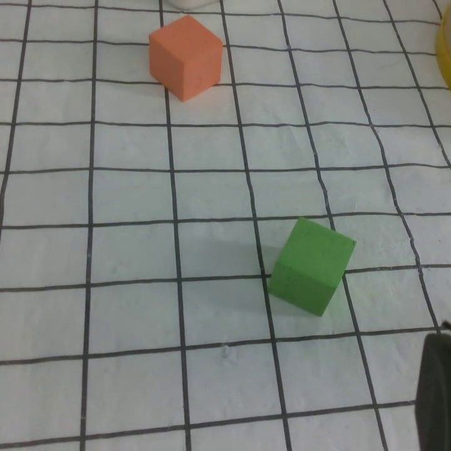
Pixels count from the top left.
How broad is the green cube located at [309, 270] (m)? Maybe 0.034 m.
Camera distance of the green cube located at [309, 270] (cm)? 29.3 cm from the camera.
